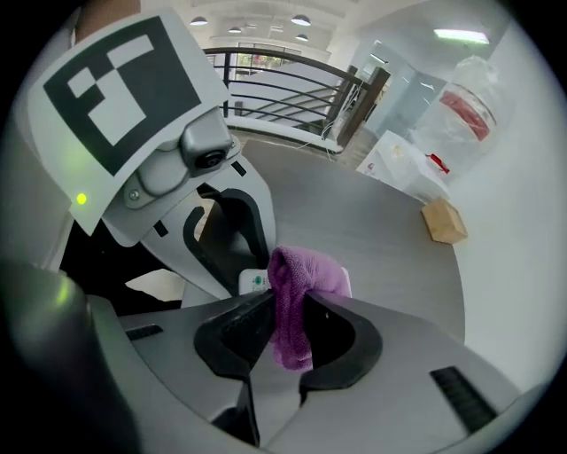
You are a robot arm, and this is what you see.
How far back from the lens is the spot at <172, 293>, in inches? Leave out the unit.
25.0

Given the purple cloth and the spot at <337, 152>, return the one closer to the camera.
purple cloth

